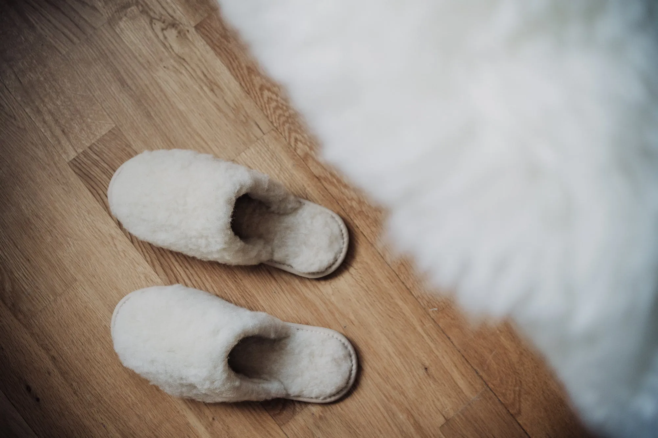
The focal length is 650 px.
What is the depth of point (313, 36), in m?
0.708
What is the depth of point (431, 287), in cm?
72.6
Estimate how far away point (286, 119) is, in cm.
74.3
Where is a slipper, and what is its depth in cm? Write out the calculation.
Pixel: (227, 349)
Edges: (111, 325), (354, 375)
Apparent size = √((354 − 111)² + (375 − 325)²) = 248 px
Physical size ≈ 26.5 cm
Distance from the camera = focal length × physical size ÷ apparent size = 650 × 26.5 ÷ 248 = 69.5 cm
